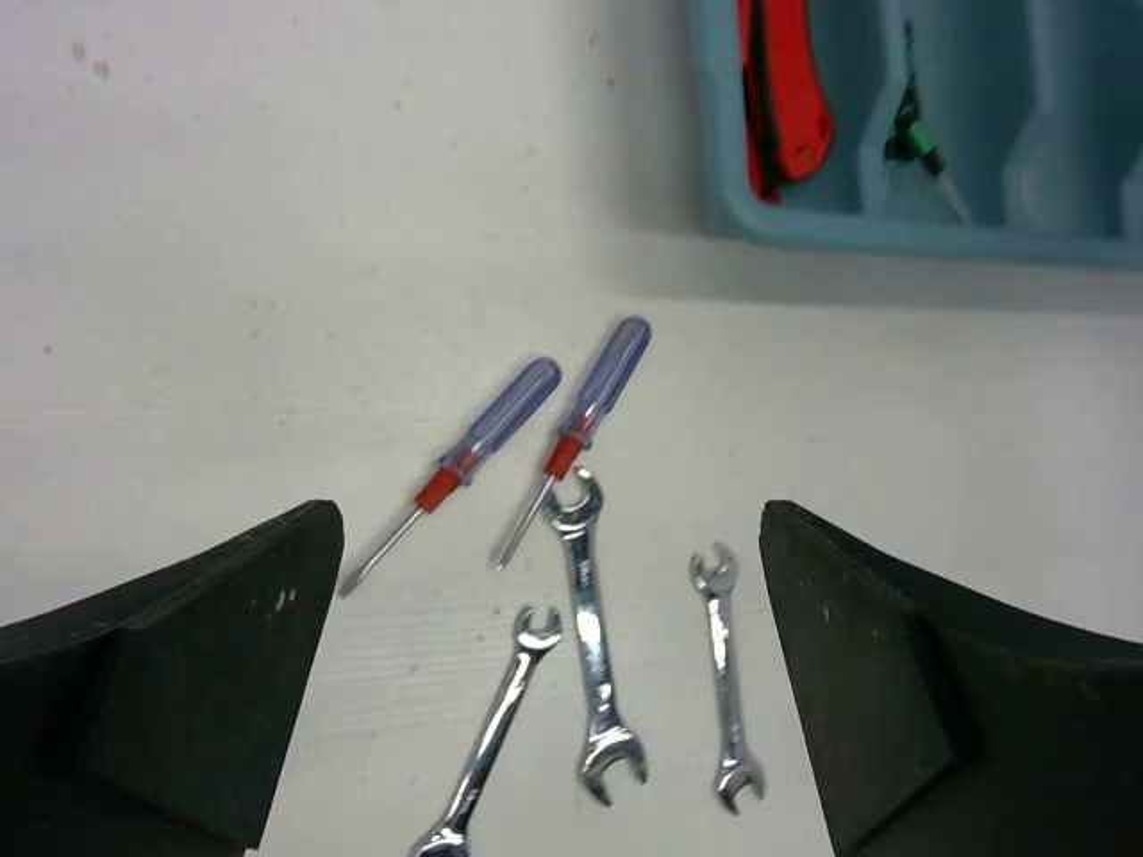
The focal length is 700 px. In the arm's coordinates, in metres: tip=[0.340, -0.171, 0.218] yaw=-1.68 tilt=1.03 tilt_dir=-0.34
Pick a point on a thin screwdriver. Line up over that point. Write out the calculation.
Thin screwdriver: pixel (533, 384)
Going straight down, the gripper lands at: (409, 513)
Gap right in the picture ≈ 0.062 m
Gap up in the picture ≈ 0.068 m
Picture right, in the arm's axes = (cos(yaw), sin(yaw)) = (cos(-1.68), sin(-1.68)) = (-0.109, -0.994)
Picture up, in the arm's axes = (-sin(yaw), cos(yaw)) = (0.994, -0.109)
Move = gap right × picture right + gap up × picture up = 0.062 × (-0.109, -0.994) + 0.068 × (0.994, -0.109) = (0.061, -0.069) m
Goal = tip + move = (0.340, -0.171) + (0.061, -0.069) = (0.401, -0.240) m
Distance to move = √(0.061² + (-0.069)²) = 0.092 m
Lined up already (within 0.02 m)? 0.092 ≥ 0.02, so no
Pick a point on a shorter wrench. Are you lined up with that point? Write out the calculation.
Shorter wrench: pixel (506, 709)
Going straight down, the gripper lands at: (409, 513)
Gap right in the picture ≈ 0.051 m
Gap up in the picture ≈ -0.102 m
Picture right, in the arm's axes = (cos(yaw), sin(yaw)) = (cos(-1.68), sin(-1.68)) = (-0.109, -0.994)
Picture up, in the arm's axes = (-sin(yaw), cos(yaw)) = (0.994, -0.109)
Move = gap right × picture right + gap up × picture up = 0.051 × (-0.109, -0.994) + (-0.102) × (0.994, -0.109) = (-0.107, -0.040) m
Goal = tip + move = (0.340, -0.171) + (-0.107, -0.040) = (0.233, -0.211) m
Distance to move = √((-0.107)² + (-0.040)²) = 0.114 m
Lined up (within 0.02 m)? 0.114 ≥ 0.02, so no
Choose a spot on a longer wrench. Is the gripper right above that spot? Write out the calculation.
Longer wrench: pixel (613, 741)
Going straight down, the gripper lands at: (409, 513)
Gap right in the picture ≈ 0.112 m
Gap up in the picture ≈ -0.126 m
Picture right, in the arm's axes = (cos(yaw), sin(yaw)) = (cos(-1.68), sin(-1.68)) = (-0.109, -0.994)
Picture up, in the arm's axes = (-sin(yaw), cos(yaw)) = (0.994, -0.109)
Move = gap right × picture right + gap up × picture up = 0.112 × (-0.109, -0.994) + (-0.126) × (0.994, -0.109) = (-0.137, -0.098) m
Goal = tip + move = (0.340, -0.171) + (-0.137, -0.098) = (0.203, -0.269) m
Distance to move = √((-0.137)² + (-0.098)²) = 0.168 m
Lined up (within 0.02 m)? 0.168 ≥ 0.02, so no
